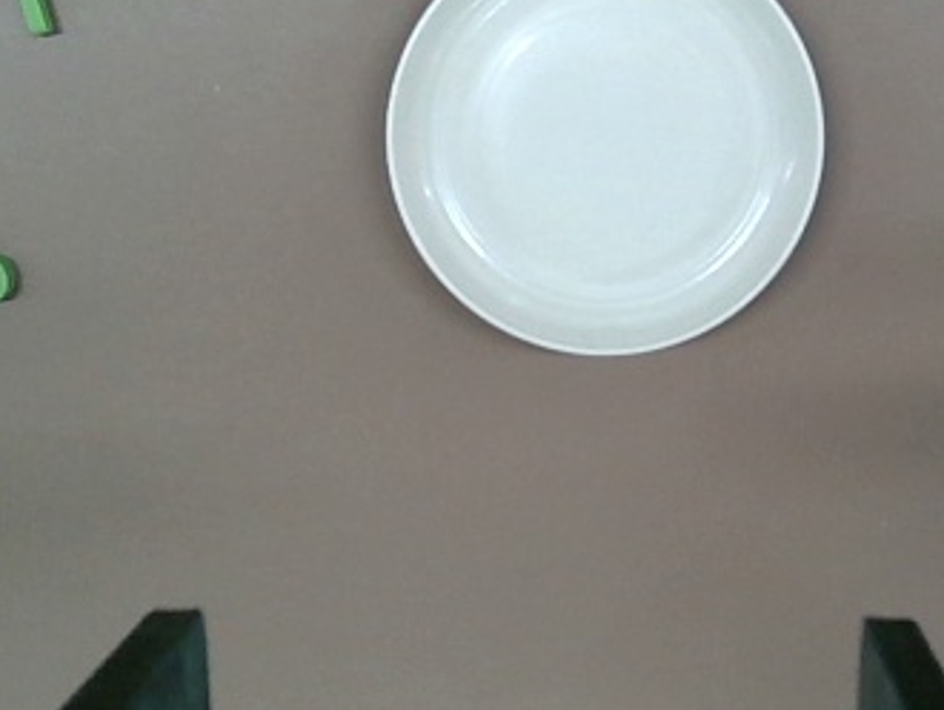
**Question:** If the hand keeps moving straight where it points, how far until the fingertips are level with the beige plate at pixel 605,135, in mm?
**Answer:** Roughly 367mm.

